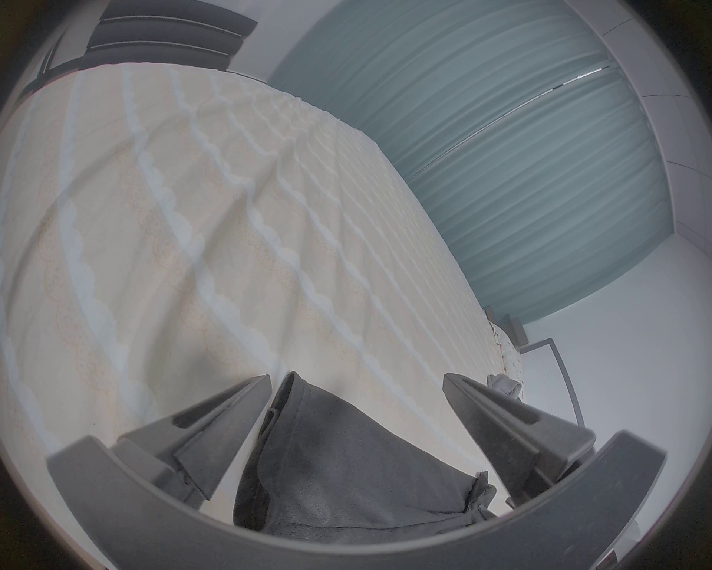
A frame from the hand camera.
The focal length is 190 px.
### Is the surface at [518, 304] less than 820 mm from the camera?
No

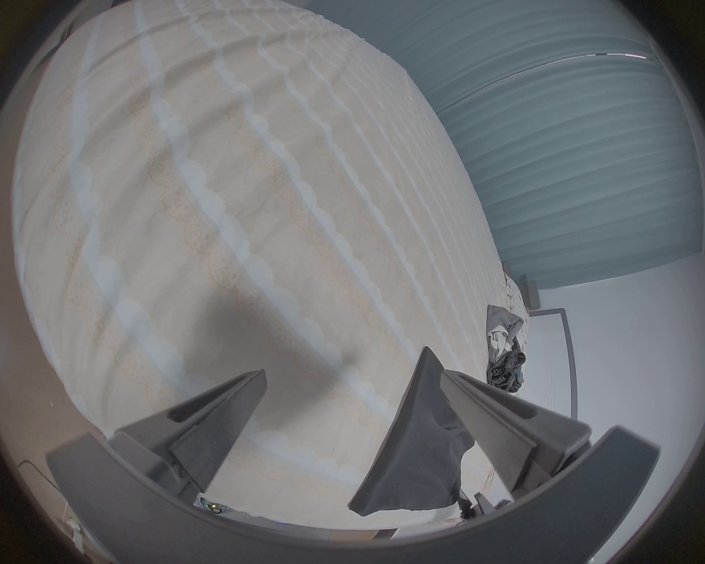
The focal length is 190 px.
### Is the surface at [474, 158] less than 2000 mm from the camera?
Yes

